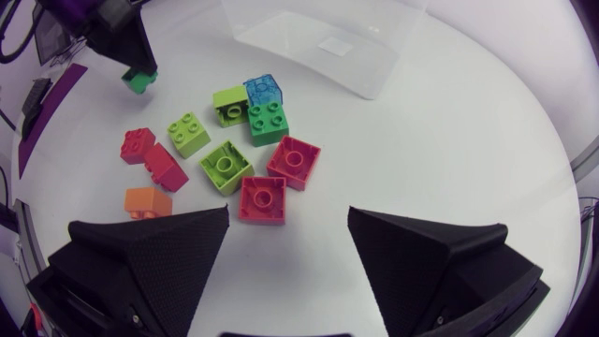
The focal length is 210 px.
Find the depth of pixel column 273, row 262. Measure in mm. 145
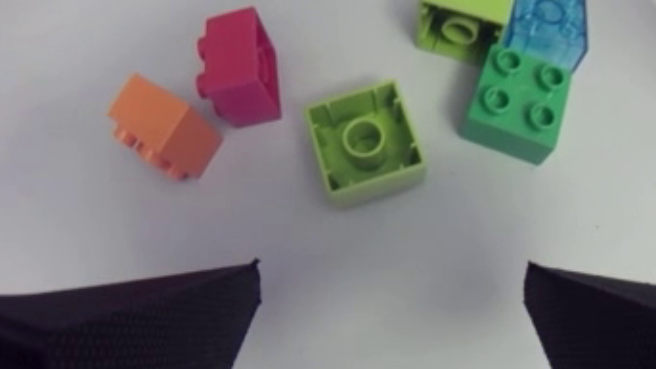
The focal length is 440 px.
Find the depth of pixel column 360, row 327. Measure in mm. 141
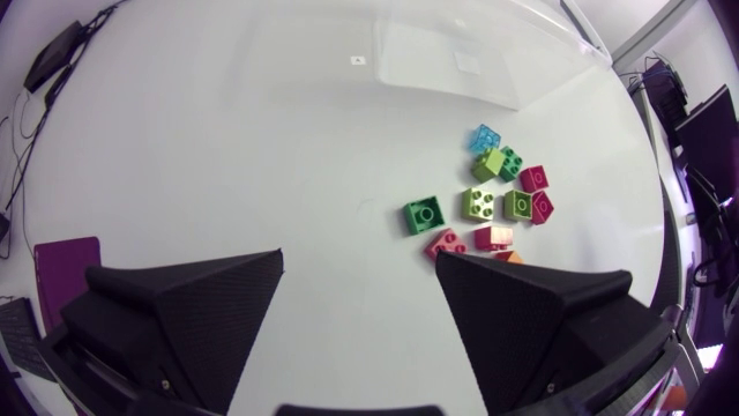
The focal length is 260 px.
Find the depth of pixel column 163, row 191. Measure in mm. 237
